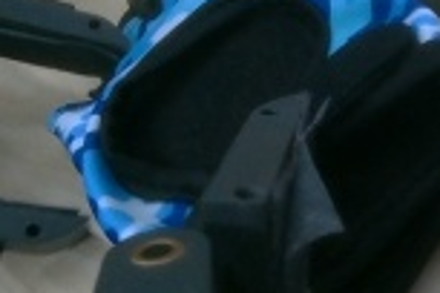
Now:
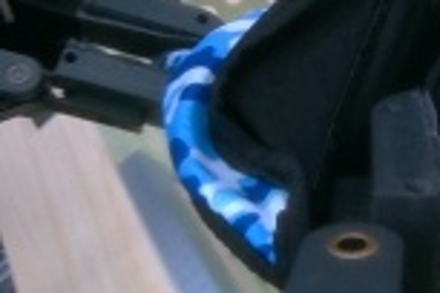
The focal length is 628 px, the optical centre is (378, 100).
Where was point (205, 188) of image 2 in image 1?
moved
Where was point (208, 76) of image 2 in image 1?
moved
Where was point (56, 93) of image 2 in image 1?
moved
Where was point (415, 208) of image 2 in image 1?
on the gripper
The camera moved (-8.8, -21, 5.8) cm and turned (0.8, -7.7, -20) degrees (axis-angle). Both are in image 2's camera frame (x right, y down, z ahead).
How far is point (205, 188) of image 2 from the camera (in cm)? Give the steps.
Same point in image 1: it moved, so can't triangulate
Depth ~ 9.9 cm
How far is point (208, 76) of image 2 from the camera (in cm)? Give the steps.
Same point in image 1: it moved, so can't triangulate
Depth ~ 12.5 cm
